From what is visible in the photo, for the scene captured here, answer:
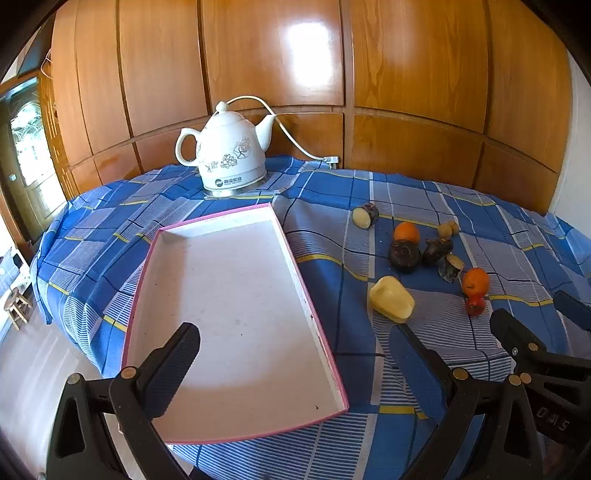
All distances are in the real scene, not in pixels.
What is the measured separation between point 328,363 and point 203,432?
0.399ft

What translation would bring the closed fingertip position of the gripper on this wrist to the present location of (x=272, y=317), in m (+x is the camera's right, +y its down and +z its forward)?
(-0.021, 0.026, 0.092)

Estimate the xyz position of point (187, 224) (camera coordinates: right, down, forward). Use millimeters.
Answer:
(-168, -52, 328)

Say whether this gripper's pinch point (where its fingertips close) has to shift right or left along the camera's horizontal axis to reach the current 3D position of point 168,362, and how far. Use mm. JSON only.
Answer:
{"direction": "left", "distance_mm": 48}

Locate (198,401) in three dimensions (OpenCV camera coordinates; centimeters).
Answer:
(-8.2, 12.5, 15.6)

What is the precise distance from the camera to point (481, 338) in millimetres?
179

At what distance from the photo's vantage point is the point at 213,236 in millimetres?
338

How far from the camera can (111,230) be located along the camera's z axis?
1.345ft

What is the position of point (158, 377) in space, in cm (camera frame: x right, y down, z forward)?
(-4.9, 4.3, 6.3)

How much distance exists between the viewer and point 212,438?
0.430 feet

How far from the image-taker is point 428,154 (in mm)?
469

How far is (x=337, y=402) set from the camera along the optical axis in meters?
0.146

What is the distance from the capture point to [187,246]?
321mm

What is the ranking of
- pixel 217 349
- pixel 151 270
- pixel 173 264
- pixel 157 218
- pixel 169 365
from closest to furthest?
1. pixel 169 365
2. pixel 217 349
3. pixel 151 270
4. pixel 173 264
5. pixel 157 218

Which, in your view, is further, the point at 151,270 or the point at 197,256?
the point at 197,256

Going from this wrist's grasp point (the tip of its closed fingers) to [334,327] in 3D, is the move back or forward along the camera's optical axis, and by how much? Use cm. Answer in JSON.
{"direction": "forward", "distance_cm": 7.1}

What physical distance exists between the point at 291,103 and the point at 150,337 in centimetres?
57.1

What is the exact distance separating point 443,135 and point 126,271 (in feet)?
2.419

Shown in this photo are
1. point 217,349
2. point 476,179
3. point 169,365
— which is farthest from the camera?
point 476,179

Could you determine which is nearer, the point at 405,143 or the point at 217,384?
the point at 217,384

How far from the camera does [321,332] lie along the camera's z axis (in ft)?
0.580

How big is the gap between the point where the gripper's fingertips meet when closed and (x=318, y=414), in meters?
0.093

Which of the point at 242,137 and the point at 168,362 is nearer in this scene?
the point at 168,362

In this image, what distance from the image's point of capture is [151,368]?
6.4 centimetres

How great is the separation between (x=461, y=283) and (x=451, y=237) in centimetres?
11.1

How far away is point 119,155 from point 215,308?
92.5 centimetres

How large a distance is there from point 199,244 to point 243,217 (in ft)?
0.267
